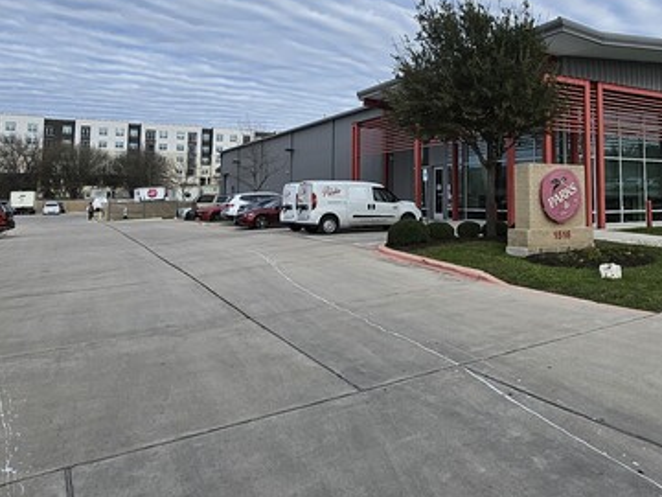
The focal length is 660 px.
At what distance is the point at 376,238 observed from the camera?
22306 millimetres

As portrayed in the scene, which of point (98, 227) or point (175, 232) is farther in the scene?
point (98, 227)

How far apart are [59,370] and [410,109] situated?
1267 centimetres

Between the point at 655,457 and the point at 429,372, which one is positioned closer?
the point at 655,457

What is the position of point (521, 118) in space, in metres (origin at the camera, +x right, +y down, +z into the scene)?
(5.07, -3.44, 16.51)

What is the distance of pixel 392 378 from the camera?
5822mm

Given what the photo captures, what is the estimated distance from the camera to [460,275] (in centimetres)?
1233

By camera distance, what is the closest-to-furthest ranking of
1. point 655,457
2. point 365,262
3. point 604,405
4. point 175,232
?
point 655,457
point 604,405
point 365,262
point 175,232

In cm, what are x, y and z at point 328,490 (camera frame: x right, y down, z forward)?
(3, 127, 382)

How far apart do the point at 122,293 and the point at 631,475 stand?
9.62 meters

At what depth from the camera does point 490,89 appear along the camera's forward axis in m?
16.2

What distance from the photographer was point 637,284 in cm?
985

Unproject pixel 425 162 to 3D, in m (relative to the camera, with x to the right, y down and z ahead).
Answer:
(4.46, -3.98, 29.54)

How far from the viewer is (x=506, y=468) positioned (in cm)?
390

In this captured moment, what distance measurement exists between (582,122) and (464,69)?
692 centimetres

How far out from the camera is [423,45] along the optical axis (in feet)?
58.0

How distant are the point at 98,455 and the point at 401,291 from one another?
6413mm

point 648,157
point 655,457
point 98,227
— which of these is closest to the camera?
point 655,457

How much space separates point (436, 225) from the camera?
18.0 metres

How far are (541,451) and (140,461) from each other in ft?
8.04

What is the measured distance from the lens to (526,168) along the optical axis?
13.9 m

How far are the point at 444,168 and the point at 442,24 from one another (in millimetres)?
11453
